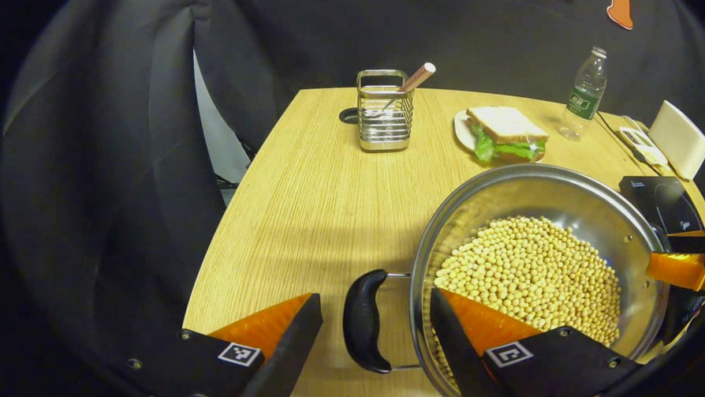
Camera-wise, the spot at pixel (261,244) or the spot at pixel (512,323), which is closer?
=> The spot at pixel (512,323).
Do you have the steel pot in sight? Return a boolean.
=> True
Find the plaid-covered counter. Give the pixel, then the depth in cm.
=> Not found.
